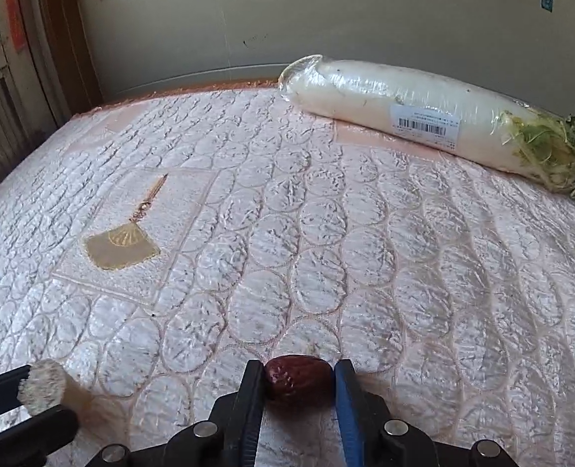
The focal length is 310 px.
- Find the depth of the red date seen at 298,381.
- 10.3 cm
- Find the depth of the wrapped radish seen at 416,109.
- 22.6 cm
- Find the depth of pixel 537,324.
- 12.0 cm
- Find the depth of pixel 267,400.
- 11.0 cm
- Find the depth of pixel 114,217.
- 21.4 cm
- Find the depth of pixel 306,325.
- 13.7 cm
